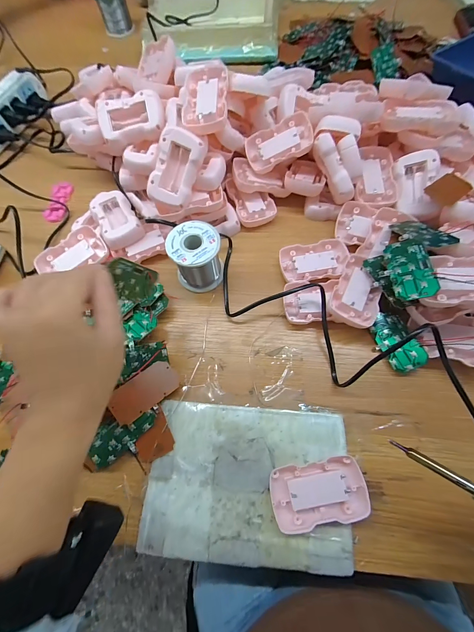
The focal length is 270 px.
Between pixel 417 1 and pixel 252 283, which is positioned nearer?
pixel 252 283

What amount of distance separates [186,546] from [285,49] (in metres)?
0.800

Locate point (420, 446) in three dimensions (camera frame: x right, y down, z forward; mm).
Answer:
(192, 138, 278)

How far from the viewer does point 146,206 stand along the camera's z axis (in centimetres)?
39.9

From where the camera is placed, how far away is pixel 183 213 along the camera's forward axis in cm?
35.8

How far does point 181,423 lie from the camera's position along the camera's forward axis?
29.1 centimetres

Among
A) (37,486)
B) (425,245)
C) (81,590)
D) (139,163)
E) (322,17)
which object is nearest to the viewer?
(37,486)

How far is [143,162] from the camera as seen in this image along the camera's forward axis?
1.240 feet

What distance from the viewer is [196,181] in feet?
1.161

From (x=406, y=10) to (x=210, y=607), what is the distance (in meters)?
1.115

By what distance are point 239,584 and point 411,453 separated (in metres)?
0.286

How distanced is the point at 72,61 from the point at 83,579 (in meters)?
1.125

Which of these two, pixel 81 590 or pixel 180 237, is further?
pixel 180 237

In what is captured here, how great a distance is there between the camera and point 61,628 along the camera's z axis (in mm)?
175

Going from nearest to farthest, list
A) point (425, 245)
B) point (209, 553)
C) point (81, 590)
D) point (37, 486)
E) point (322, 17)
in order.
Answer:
point (37, 486)
point (81, 590)
point (209, 553)
point (425, 245)
point (322, 17)

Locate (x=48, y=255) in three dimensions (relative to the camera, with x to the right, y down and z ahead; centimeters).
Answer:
(-24.8, -7.8, 36.1)

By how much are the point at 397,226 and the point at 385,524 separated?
0.322m

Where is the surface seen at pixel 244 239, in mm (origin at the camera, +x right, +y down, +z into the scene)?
(9, -107, 391)

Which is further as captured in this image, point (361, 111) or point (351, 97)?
point (351, 97)

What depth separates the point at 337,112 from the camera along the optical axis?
34.9 centimetres

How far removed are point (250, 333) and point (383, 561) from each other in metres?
0.257

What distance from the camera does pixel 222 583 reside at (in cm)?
33.3

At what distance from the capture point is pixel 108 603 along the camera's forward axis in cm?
80.0
